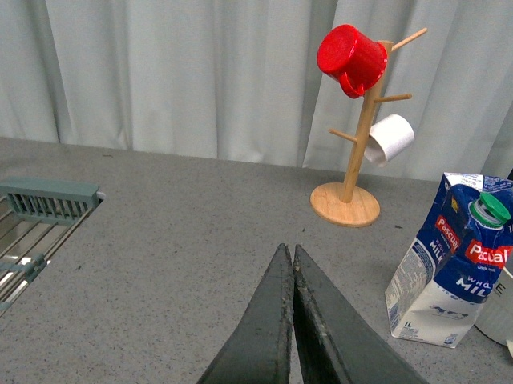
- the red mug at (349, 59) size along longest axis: 9.4 cm.
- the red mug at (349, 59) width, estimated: 6.6 cm.
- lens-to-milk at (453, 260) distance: 30.3 cm.
